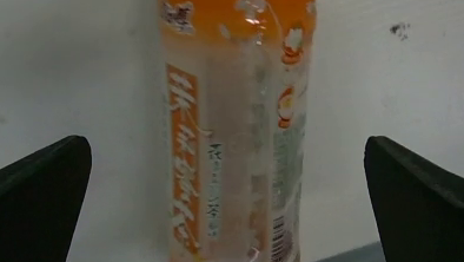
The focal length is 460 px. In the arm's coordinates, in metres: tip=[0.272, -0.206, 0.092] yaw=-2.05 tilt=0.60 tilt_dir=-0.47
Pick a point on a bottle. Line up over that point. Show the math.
Bottle: at (234, 148)
Going straight down, the gripper lands at: (229, 113)
Offset right in the image ≈ 0.002 m
Offset up in the image ≈ -0.015 m
Image right, in the arm's axes = (cos(yaw), sin(yaw)) = (cos(-2.05), sin(-2.05)) = (-0.461, -0.887)
Image up, in the arm's axes = (-sin(yaw), cos(yaw)) = (0.887, -0.461)
Move = offset right * image right + offset up * image up = 0.002 * (-0.461, -0.887) + (-0.015) * (0.887, -0.461) = (-0.014, 0.005) m
New position = tip + move = (0.272, -0.206) + (-0.014, 0.005) = (0.258, -0.201) m
Distance to move = sqrt((-0.014)^2 + 0.005^2) = 0.015 m
Lined up before moving (within 0.02 m)? 0.015 < 0.02, so yes
